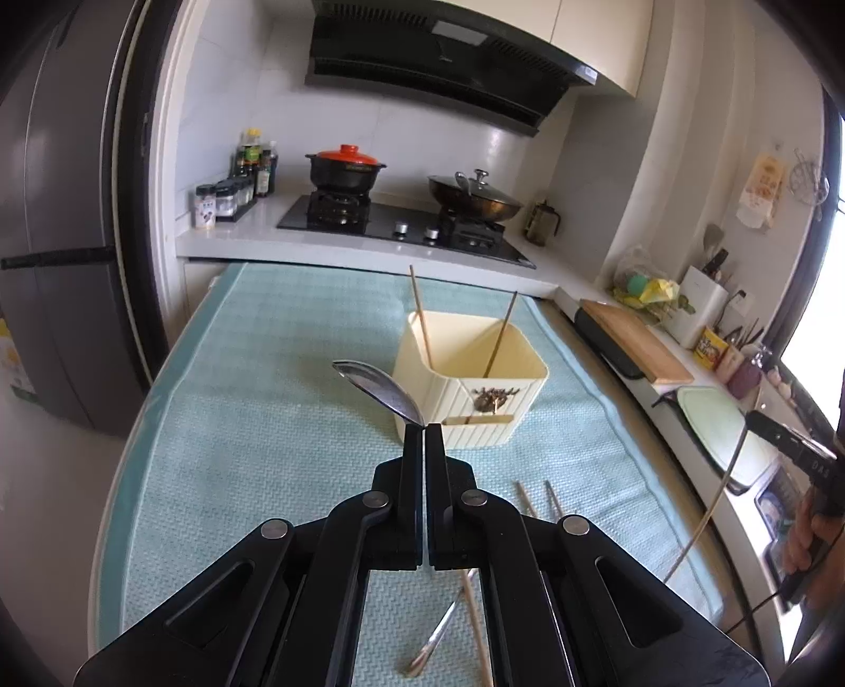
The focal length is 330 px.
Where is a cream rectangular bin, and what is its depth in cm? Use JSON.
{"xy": [453, 392], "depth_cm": 33.4}
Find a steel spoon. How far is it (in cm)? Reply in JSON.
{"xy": [403, 406], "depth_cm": 12.6}
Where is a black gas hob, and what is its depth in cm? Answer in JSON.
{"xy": [327, 213], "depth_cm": 86.4}
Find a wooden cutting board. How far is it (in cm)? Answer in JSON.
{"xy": [661, 368], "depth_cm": 57.9}
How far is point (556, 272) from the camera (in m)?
0.978
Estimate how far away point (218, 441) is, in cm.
32.4
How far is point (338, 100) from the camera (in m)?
0.911
